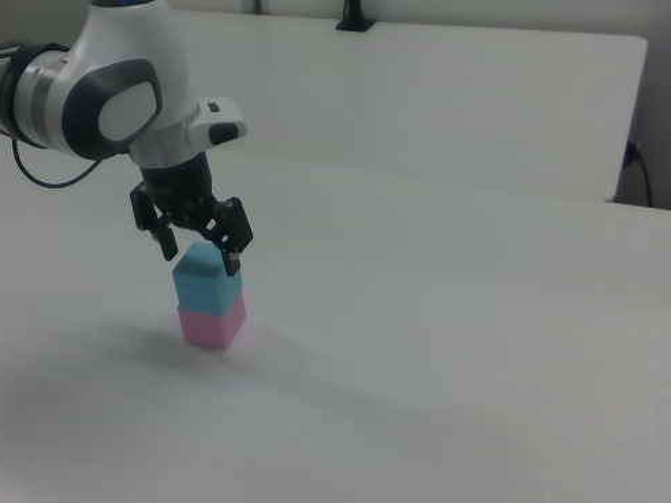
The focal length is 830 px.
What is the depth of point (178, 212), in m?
0.945
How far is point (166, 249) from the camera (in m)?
1.006
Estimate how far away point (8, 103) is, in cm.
79.4
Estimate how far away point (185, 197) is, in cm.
90.0
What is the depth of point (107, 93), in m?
0.750
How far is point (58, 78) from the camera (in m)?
0.757
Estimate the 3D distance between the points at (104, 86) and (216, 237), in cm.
25.4
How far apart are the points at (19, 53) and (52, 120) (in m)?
0.099
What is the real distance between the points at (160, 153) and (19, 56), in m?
0.169
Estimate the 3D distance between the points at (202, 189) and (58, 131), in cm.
20.4
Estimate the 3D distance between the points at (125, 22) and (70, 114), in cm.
10.4
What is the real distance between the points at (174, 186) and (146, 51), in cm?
16.2
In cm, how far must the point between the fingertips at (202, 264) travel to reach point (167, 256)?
4.6
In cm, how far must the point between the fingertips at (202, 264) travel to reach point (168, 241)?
5.1
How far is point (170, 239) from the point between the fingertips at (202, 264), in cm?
5.1
